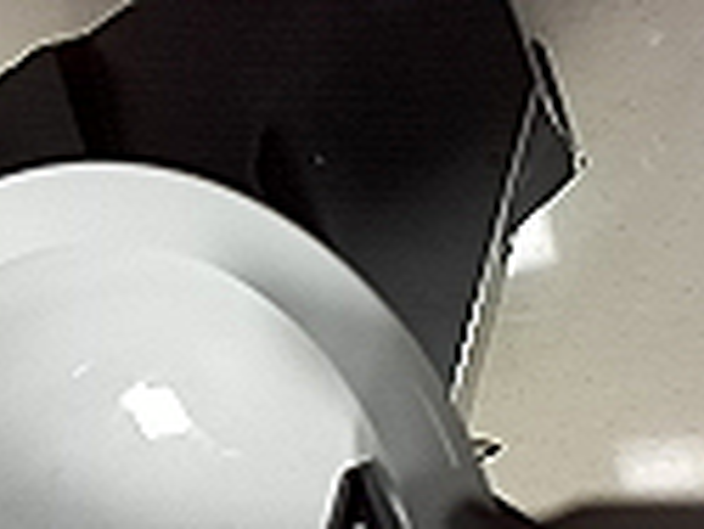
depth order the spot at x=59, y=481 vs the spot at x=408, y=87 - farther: The spot at x=408, y=87.
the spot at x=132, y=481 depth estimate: 150 mm.
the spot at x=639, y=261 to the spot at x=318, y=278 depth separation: 519 mm.
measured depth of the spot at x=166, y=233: 139 mm.
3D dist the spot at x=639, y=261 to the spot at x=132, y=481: 663 mm.
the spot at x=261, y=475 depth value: 146 mm.
